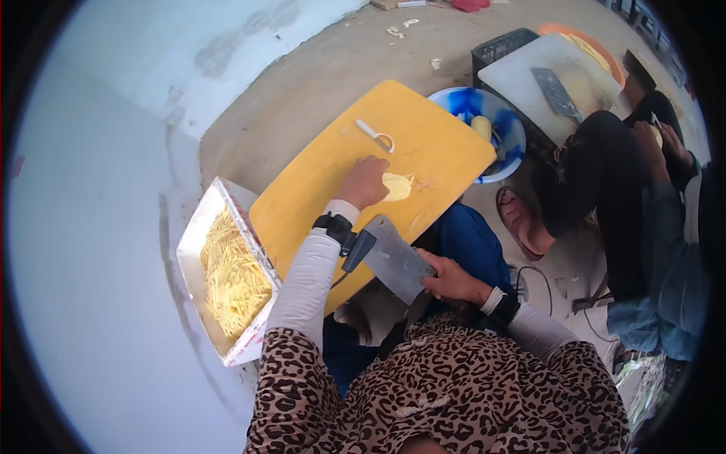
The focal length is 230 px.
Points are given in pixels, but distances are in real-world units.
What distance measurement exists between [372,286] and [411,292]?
317 mm

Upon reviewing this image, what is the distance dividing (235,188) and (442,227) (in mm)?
767

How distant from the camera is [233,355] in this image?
22.35 inches

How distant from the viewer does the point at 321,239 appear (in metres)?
0.31

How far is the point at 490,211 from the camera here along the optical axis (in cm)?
68.3

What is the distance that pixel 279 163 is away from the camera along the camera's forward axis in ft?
3.41

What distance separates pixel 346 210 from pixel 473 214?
0.31m

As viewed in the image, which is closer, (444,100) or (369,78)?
(444,100)

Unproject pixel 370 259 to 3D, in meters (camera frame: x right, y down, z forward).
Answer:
(0.013, 0.080, 0.483)

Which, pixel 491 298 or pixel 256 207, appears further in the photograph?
pixel 256 207

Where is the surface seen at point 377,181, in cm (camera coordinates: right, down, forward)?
(2.2, -6.8, 39.0)

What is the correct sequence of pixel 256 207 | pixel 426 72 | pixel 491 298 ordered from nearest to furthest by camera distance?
pixel 491 298
pixel 256 207
pixel 426 72

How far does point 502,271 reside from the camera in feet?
1.49

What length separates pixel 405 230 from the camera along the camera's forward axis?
480 mm

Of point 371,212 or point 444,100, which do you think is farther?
point 444,100

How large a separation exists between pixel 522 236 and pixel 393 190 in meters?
0.43

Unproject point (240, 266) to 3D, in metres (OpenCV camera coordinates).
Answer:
(-0.388, 0.142, 0.646)

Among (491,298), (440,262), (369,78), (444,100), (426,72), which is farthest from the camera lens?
(369,78)

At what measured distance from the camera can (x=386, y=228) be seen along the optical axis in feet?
1.59

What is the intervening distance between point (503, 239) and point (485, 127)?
15.02 inches

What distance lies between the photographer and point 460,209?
0.49 metres

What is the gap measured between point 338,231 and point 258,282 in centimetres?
44.6

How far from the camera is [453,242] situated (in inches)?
18.20
